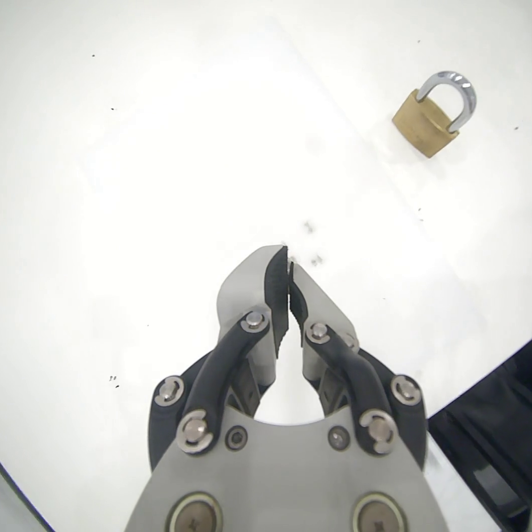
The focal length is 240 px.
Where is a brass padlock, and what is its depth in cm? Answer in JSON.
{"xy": [419, 119], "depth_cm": 16.9}
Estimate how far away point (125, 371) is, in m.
0.194
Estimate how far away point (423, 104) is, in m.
0.161
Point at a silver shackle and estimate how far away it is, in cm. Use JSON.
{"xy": [444, 78], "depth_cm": 13.7}
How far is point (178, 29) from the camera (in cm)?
19.1
